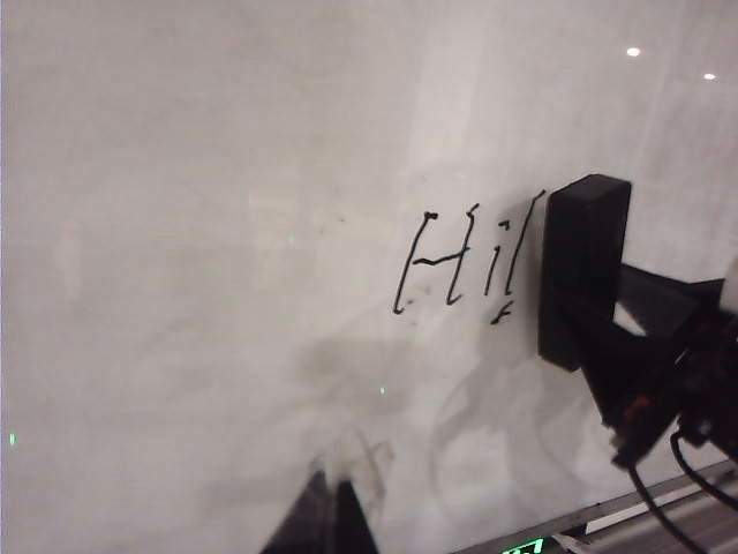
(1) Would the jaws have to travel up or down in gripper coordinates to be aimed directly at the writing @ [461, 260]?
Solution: down
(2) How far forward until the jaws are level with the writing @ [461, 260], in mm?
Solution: 246
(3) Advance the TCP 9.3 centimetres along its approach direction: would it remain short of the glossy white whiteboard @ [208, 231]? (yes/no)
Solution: Yes
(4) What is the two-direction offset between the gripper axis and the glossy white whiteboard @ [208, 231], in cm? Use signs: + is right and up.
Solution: -8.0, -3.0
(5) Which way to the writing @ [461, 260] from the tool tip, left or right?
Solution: right
